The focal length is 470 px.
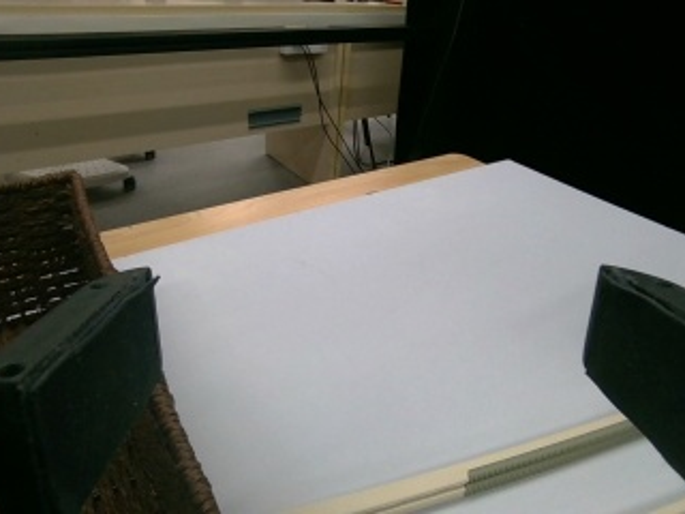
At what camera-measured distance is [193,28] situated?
48.33 inches

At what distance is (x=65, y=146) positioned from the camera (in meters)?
1.33

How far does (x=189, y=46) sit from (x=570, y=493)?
1.14 meters

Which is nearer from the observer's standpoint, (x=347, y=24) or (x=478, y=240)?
(x=478, y=240)

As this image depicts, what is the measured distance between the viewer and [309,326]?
39.1cm

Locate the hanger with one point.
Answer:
(523, 459)

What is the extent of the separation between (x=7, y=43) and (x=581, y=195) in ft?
3.63

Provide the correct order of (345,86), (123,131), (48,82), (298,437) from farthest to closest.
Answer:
(345,86) > (123,131) > (48,82) > (298,437)

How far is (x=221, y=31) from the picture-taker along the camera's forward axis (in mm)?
1149

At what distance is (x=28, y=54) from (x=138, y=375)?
114.8 centimetres

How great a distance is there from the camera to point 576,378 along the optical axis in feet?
1.20

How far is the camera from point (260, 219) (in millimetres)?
573

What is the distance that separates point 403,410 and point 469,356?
0.267ft

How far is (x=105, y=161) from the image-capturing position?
1.85m

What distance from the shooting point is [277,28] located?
1253mm

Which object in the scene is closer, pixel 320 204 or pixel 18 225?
pixel 18 225

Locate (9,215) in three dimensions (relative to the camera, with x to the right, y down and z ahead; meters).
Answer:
(-0.238, -0.030, 0.321)

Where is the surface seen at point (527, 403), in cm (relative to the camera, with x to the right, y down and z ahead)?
(13.3, 10.6, 34.0)
